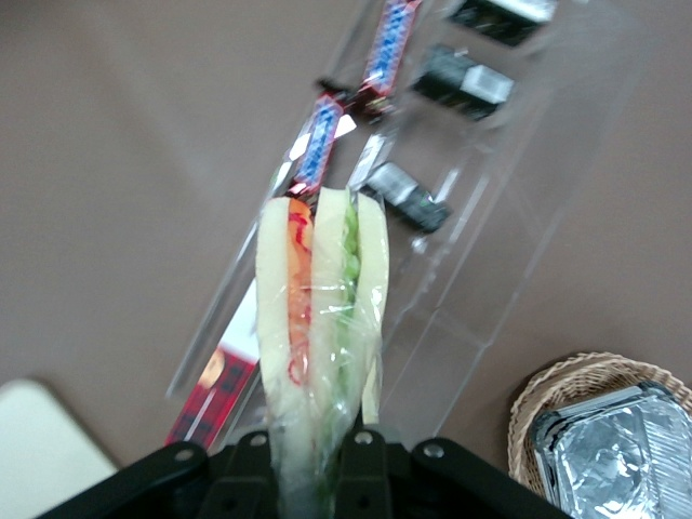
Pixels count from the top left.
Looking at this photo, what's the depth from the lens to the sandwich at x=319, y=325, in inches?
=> 5.2 in
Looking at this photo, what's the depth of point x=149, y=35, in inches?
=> 17.8 in
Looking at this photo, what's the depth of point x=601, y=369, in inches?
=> 19.6 in
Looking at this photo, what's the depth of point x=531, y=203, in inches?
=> 19.4 in
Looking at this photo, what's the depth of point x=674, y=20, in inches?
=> 18.8 in
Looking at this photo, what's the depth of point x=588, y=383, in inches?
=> 20.2 in
